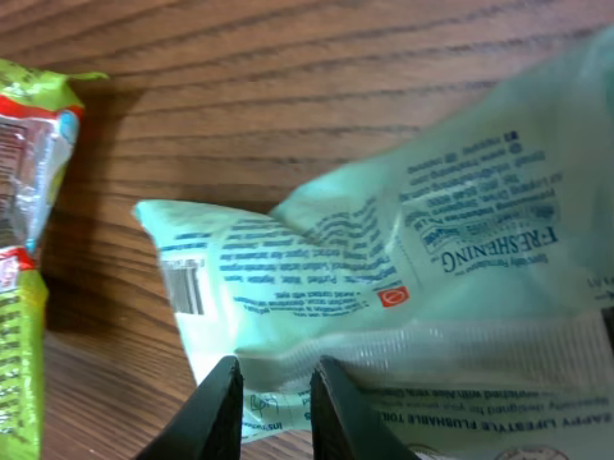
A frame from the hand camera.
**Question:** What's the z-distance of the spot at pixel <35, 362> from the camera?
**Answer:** 131 millimeters

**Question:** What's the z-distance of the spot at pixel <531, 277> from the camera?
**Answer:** 93 millimeters

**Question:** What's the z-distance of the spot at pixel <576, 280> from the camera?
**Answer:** 92 millimeters

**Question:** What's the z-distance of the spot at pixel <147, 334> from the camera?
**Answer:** 157 millimeters

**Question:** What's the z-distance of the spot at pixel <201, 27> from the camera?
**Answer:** 130 millimeters

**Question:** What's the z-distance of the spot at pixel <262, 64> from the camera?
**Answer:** 124 millimeters

